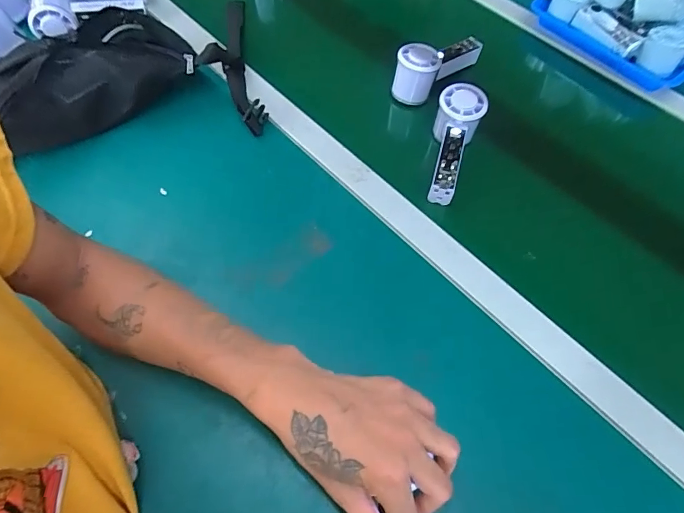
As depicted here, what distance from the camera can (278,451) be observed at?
1.192 ft

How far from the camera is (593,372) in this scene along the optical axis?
403 millimetres

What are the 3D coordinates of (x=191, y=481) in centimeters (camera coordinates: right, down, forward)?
(-12.4, 18.5, 34.6)

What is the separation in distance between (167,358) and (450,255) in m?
0.298

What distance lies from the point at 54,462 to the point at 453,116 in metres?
0.505

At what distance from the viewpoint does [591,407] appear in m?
0.389

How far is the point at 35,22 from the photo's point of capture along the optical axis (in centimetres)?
58.9

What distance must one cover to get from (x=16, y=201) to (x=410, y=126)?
1.638ft

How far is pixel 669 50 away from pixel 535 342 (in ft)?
1.667

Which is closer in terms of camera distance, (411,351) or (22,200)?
(22,200)

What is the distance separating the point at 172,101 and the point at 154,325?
347 millimetres

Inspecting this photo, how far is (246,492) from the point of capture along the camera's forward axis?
13.62 inches

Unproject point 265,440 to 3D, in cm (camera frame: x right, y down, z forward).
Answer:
(-6.6, 16.0, 36.7)

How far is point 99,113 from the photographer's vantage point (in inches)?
20.85

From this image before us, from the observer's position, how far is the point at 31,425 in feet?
0.847

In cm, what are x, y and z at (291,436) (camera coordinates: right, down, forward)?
(-3.4, 12.0, 28.2)

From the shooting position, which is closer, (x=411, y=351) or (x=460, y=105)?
(x=411, y=351)

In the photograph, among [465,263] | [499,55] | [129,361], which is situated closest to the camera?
[129,361]

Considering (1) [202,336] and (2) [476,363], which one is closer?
(1) [202,336]

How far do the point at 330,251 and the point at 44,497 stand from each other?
0.976 feet

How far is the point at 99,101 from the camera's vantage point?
0.525 metres

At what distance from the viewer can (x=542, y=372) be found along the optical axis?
40.3 cm

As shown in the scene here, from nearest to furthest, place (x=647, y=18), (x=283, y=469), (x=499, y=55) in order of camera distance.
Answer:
1. (x=283, y=469)
2. (x=647, y=18)
3. (x=499, y=55)
